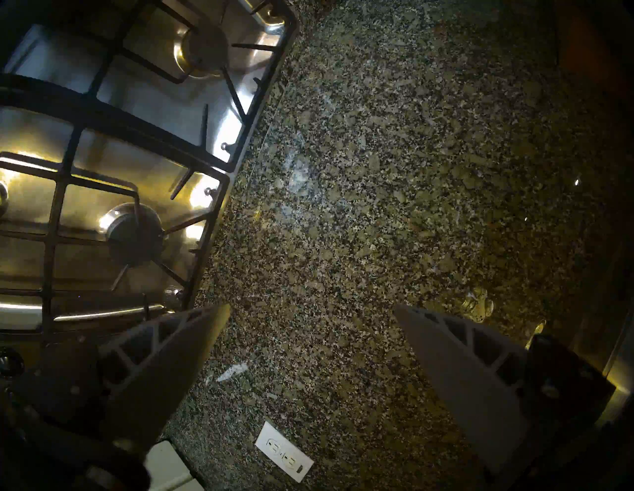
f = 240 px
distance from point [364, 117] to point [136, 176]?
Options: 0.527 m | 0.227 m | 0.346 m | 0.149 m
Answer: 0.346 m
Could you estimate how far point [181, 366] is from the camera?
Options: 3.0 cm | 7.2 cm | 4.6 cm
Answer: 7.2 cm
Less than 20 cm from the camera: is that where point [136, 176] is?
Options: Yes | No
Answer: No
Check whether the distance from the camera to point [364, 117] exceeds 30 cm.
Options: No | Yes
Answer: Yes
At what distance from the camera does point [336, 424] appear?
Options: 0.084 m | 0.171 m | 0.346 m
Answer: 0.346 m
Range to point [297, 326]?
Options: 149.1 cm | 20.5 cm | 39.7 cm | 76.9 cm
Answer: 39.7 cm
